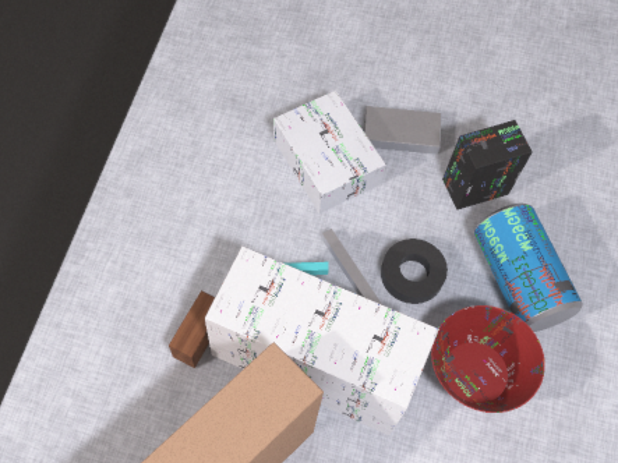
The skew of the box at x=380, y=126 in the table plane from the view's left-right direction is 6°.
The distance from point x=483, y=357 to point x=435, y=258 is 4.5 inches.
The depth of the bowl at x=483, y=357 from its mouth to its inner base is 2.0 inches.
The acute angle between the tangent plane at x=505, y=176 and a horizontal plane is 90°.
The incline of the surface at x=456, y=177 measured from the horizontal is 90°.
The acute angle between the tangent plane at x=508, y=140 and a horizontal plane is 0°.
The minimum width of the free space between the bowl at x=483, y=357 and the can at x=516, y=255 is 0.4 inches.
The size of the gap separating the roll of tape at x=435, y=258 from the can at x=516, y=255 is 1.5 inches.
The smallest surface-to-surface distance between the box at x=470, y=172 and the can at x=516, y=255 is 1.4 inches.
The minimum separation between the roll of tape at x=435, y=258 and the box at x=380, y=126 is 4.7 inches.
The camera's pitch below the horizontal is 64°.
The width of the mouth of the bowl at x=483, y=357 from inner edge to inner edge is 4.2 inches.
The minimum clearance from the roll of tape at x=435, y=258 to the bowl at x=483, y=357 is 1.8 inches.
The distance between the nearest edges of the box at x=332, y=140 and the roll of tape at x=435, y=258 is 3.0 inches.
